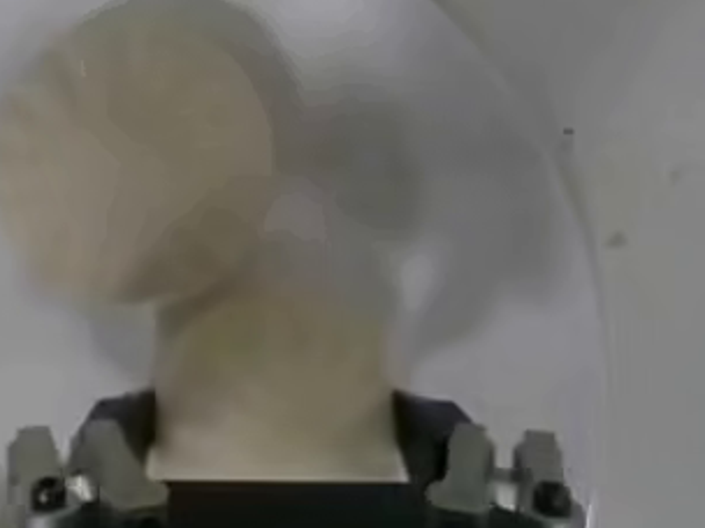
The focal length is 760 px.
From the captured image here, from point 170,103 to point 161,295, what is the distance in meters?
0.054

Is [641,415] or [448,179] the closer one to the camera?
[448,179]

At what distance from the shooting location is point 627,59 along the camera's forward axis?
0.886 ft

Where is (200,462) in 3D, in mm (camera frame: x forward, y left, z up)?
(215, 44, -56)

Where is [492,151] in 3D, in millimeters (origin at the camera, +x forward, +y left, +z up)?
(242, -42, 35)

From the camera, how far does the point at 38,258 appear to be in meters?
0.202

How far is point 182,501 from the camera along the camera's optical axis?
0.508 feet

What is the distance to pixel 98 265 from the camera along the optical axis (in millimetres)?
203

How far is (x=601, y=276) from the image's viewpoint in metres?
0.271

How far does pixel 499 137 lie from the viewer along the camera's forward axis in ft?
0.791

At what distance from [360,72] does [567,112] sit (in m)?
0.077

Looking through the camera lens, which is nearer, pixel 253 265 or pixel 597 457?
pixel 253 265

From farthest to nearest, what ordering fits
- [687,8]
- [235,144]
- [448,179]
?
1. [687,8]
2. [448,179]
3. [235,144]

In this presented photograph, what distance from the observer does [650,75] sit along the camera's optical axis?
0.273 metres

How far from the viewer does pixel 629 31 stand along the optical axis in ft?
0.885

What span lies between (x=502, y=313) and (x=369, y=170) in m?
0.063

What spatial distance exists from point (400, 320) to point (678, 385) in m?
0.108

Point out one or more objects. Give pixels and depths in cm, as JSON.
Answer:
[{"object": "plate", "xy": [509, 218], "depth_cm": 24.8}]
